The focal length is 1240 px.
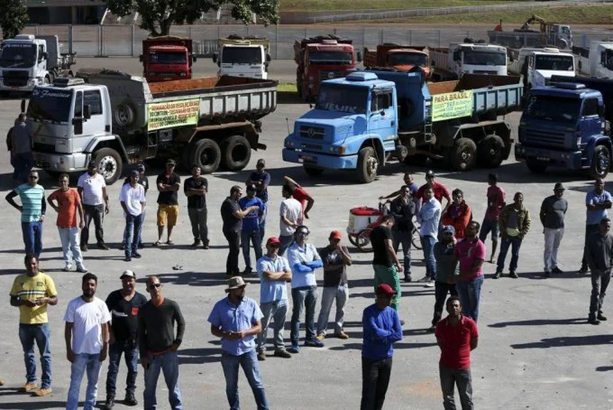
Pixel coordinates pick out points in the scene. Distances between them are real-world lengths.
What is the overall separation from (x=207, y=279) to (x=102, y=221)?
128 inches

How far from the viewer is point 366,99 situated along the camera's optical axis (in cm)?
2914

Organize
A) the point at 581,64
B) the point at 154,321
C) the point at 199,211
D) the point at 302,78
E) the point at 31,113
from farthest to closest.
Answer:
the point at 581,64 > the point at 302,78 > the point at 31,113 > the point at 199,211 > the point at 154,321

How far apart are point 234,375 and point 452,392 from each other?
2348 mm

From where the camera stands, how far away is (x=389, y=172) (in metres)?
31.1

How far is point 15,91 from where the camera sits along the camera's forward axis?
45.3 meters

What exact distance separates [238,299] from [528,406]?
3.62 meters

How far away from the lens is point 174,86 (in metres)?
31.8

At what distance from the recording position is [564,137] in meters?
30.2

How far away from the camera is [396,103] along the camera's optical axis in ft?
99.0

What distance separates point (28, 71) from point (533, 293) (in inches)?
1163

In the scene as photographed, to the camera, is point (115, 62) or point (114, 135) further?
point (115, 62)

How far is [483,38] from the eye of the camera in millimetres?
75625

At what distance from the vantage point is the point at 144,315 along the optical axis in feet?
42.8

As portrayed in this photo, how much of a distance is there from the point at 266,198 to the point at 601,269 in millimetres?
6416

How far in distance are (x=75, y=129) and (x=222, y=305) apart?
1426cm

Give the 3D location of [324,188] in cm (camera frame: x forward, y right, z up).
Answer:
(2856, 40, 38)

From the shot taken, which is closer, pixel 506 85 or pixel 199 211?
pixel 199 211

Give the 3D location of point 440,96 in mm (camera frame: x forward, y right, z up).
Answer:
(30406, 3276, 2645)

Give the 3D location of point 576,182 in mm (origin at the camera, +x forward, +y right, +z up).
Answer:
(30438, 6629, 542)

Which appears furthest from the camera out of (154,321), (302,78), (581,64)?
(581,64)

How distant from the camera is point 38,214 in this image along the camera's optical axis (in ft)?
65.0

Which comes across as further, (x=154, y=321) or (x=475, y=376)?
(x=475, y=376)
